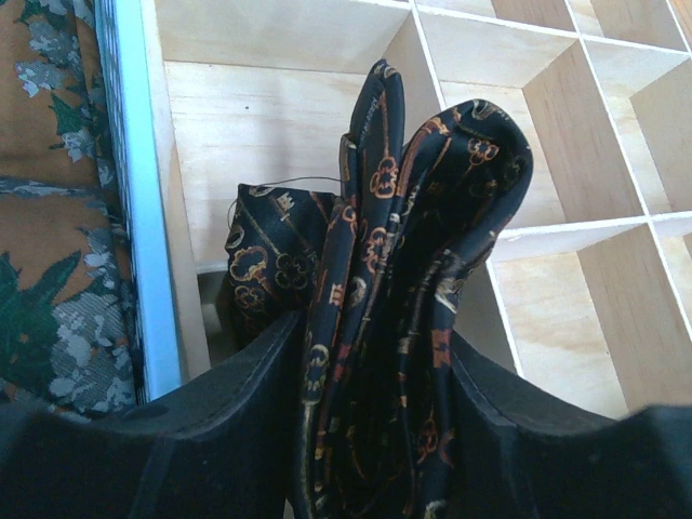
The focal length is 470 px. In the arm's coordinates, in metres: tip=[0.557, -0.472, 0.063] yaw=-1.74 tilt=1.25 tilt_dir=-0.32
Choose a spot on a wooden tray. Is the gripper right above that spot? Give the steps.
Wooden tray: pixel (603, 142)
Going straight down, the gripper lands at: (365, 322)
Error right in the picture ≈ 0.142 m
Error up in the picture ≈ 0.115 m
Picture right, in the arm's axes = (cos(yaw), sin(yaw)) = (cos(-1.74), sin(-1.74)) = (-0.168, -0.986)
Picture up, in the arm's axes = (-sin(yaw), cos(yaw)) = (0.986, -0.168)
Move = error right · picture right + error up · picture up = 0.142 · (-0.168, -0.986) + 0.115 · (0.986, -0.168) = (0.090, -0.159) m
New position = tip + move = (0.557, -0.472) + (0.090, -0.159) = (0.647, -0.631) m
Distance to move = √(0.090² + (-0.159)²) = 0.183 m
Lined up (within 0.02 m)? 0.183 ≥ 0.02, so no
